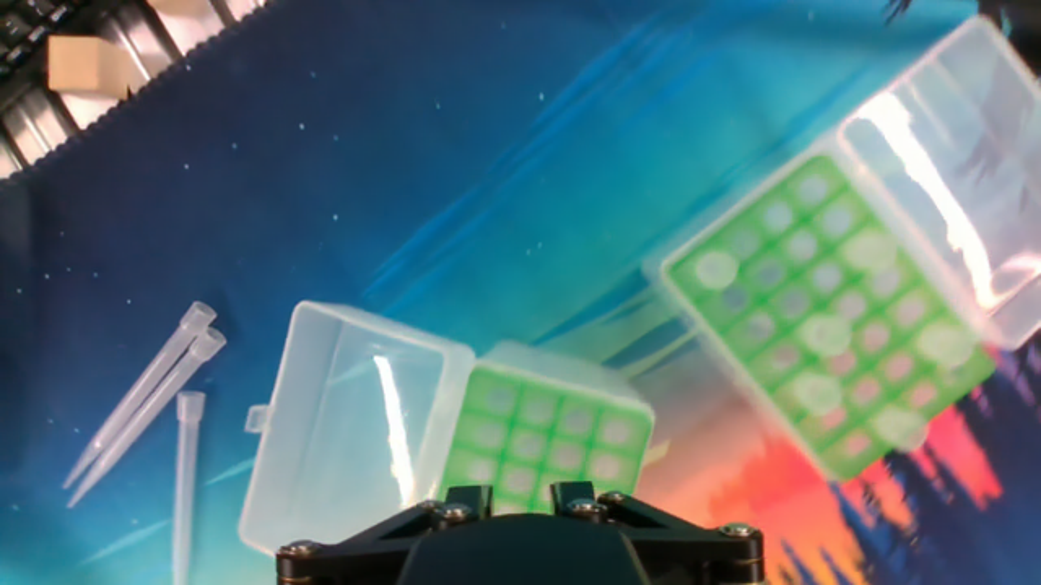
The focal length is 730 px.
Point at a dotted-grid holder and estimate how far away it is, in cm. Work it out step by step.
Position in the image: (801, 285)
Edge pixels: (739, 209), (924, 438)
Span in pixels = sqrt((924 - 739)^2 + (438 - 209)^2) = 294 px
Physical span: about 12.2 cm
Distance from the camera = focal length * physical span / span in pixels = 730 * 12.2 / 294 = 30.3 cm
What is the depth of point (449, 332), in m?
0.458
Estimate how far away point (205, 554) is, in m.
0.473
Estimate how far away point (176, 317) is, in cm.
46.4
